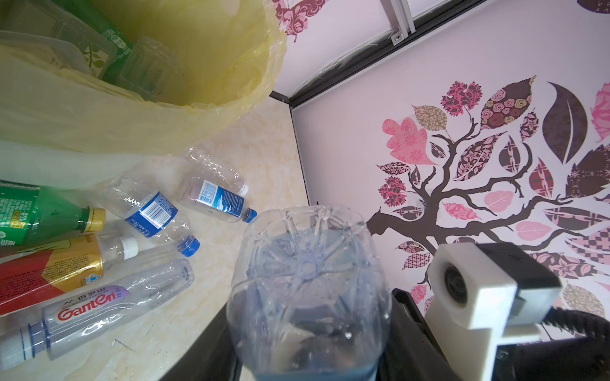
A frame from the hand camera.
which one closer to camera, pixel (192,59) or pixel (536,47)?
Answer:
pixel (192,59)
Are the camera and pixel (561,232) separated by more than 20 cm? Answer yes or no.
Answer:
Yes.
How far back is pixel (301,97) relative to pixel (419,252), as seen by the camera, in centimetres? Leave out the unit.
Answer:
19.9
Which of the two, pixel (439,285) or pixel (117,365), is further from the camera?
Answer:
pixel (117,365)
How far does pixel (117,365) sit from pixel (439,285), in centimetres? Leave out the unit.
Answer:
41.9
